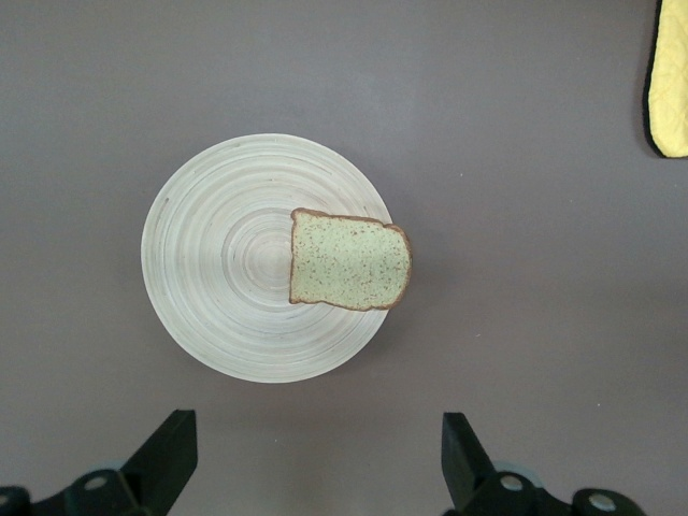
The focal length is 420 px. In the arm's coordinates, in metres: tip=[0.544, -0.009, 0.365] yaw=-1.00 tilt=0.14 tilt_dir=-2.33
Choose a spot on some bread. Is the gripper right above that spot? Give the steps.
Bread: pixel (349, 260)
Where the gripper would land: (328, 251)
Gap right in the image ≈ 0.025 m
Gap up in the image ≈ -0.010 m
Image right, in the arm's axes = (cos(yaw), sin(yaw)) = (cos(-1.00), sin(-1.00)) = (0.540, -0.841)
Image up, in the arm's axes = (-sin(yaw), cos(yaw)) = (0.841, 0.540)
Move = gap right × image right + gap up × image up = 0.025 × (0.540, -0.841) + (-0.010) × (0.841, 0.540) = (0.005, -0.026) m
Target = tip + move = (0.544, -0.009) + (0.005, -0.026) = (0.549, -0.035) m
Length of the move = √(0.005² + (-0.026)²) = 0.026 m
Lined up (within 0.02 m)? 0.026 ≥ 0.02, so no
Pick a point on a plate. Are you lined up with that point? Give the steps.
Plate: pixel (216, 242)
Where the gripper would land: (328, 251)
Gap right in the image ≈ -0.137 m
Gap up in the image ≈ 0.009 m
Image right, in the arm's axes = (cos(yaw), sin(yaw)) = (cos(-1.00), sin(-1.00)) = (0.540, -0.841)
Image up, in the arm's axes = (-sin(yaw), cos(yaw)) = (0.841, 0.540)
Move = gap right × image right + gap up × image up = -0.137 × (0.540, -0.841) + 0.009 × (0.841, 0.540) = (-0.066, 0.120) m
Target = tip + move = (0.544, -0.009) + (-0.066, 0.120) = (0.478, 0.111) m
Length of the move = √((-0.066)² + 0.120²) = 0.137 m
Lined up (within 0.02 m)? 0.137 ≥ 0.02, so no
